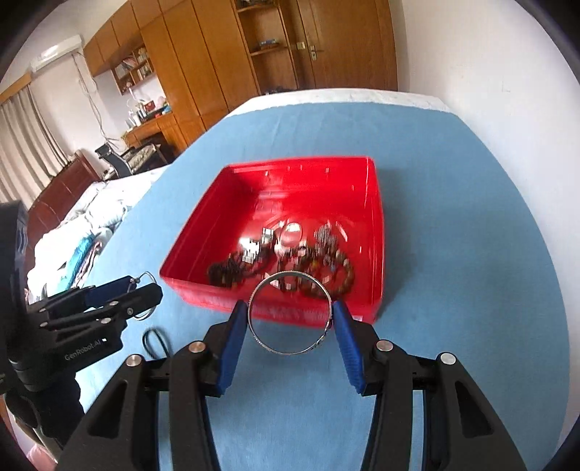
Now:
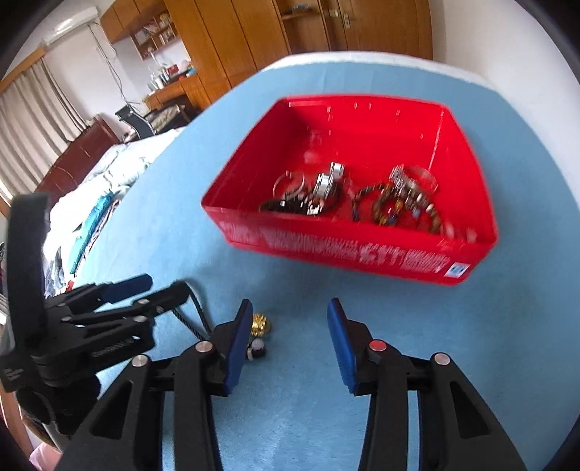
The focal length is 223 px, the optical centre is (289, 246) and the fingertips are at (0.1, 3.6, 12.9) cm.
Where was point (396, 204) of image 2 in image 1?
[311, 265]
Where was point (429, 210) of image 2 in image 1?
[345, 264]
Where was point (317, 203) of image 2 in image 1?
[250, 266]
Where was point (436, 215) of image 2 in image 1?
[350, 269]
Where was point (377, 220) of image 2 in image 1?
[295, 280]
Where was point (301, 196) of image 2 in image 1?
[238, 260]
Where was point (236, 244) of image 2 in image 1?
[190, 302]
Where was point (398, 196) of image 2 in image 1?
[317, 256]
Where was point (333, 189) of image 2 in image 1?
[264, 252]
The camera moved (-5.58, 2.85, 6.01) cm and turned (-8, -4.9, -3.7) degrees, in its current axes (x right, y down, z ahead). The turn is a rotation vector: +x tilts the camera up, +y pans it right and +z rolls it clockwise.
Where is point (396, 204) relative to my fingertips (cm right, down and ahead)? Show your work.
Same point in image 1: (311, 265)
Lens distortion: too large to triangulate
Depth by eye ≈ 19.9 cm
Right of the camera ≈ 10.6 cm
Down from the camera ≈ -4.1 cm
From the fingertips = (right, down, depth) - fingertips = (10.6, -4.1, 19.9) - (0.1, 3.6, 12.9) = (10.5, -7.7, 7.0) cm
Would the fingertips close on that exact spot? no
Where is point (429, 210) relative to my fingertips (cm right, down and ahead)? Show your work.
Same point in image 1: (345, 264)
Lens distortion: too large to triangulate
Depth by eye ≈ 19.4 cm
Right of the camera ≈ 14.4 cm
Down from the camera ≈ -3.7 cm
From the fingertips = (right, down, depth) - fingertips = (14.4, -3.7, 19.4) - (0.1, 3.6, 12.9) = (14.3, -7.3, 6.5) cm
Would the fingertips close on that exact spot? no
